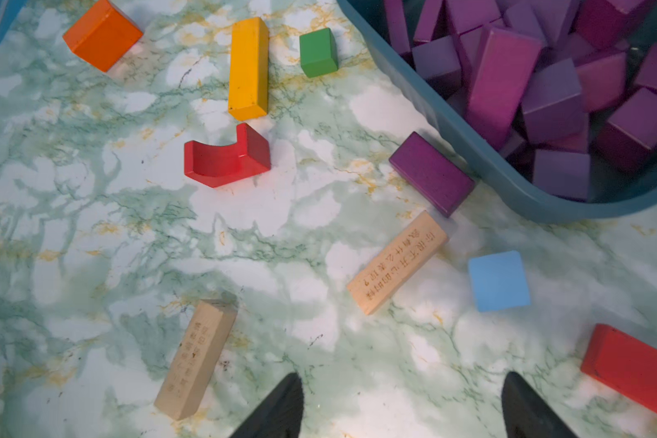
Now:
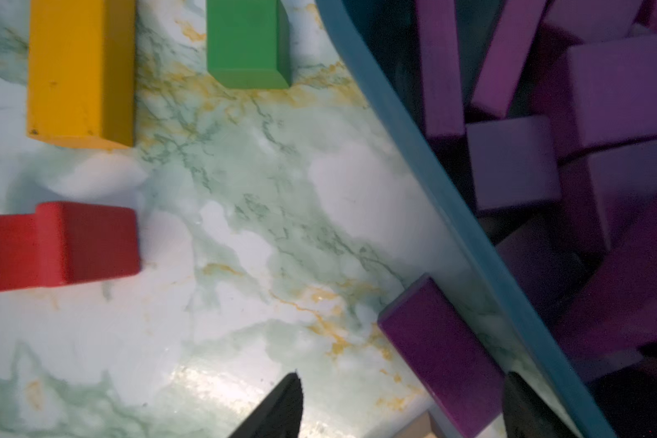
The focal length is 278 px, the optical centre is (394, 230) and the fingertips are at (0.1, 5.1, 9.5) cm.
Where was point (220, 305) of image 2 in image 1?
[309, 178]
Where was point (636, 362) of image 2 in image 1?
[520, 145]
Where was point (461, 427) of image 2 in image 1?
[442, 205]
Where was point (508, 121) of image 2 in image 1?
[432, 42]
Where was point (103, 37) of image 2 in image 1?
[257, 65]
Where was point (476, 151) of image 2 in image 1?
[418, 57]
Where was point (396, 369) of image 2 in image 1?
[405, 195]
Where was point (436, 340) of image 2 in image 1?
[421, 160]
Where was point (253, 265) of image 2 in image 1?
[324, 155]
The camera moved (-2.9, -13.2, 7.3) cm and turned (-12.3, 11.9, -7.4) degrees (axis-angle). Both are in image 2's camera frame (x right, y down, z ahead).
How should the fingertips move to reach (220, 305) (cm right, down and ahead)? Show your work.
Match in image 1: (309, 178)
Lens distortion: small
Corrected for the turn = (309, 178) rotated by (12.3, -11.9, 7.4) degrees = (244, 87)
Parallax in y = 87 - 305 = -218 px
Pixels from centre = 87 - 230 = -143 px
Depth = (focal length · move down - pixels from centre · move ahead) / parallax = (278 · (-13.2) - (-143) · 7.3) / (-218) = (-3669.6 - (-1043.9)) / (-218) = -2625.7 / (-218) = 12.0 cm
Right of the camera ≈ -7.5 cm
Down from the camera ≈ 3.1 cm
From the fingertips = (right, down, depth) - fingertips = (-7.5, 3.1, 12.0) - (0.1, 5.1, 9.5) = (-7.6, -2.0, 2.5) cm
Is that point where the fingertips would close? no
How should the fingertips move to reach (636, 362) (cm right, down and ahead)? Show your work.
Match in image 1: (520, 145)
Lens distortion: small
Corrected for the turn = (520, 145) rotated by (12.3, -11.9, 7.4) degrees = (477, 98)
Parallax in y = 98 - 362 = -264 px
Pixels from centre = 98 - 230 = -132 px
Depth = (focal length · move down - pixels from centre · move ahead) / parallax = (278 · (-13.2) - (-132) · 7.3) / (-264) = (-3669.6 - (-963.6)) / (-264) = -2706 / (-264) = 10.2 cm
Right of the camera ≈ 8.9 cm
Down from the camera ≈ 4.6 cm
From the fingertips = (right, down, depth) - fingertips = (8.9, 4.6, 10.2) - (0.1, 5.1, 9.5) = (8.8, -0.5, 0.7) cm
Is that point where the fingertips would close? no
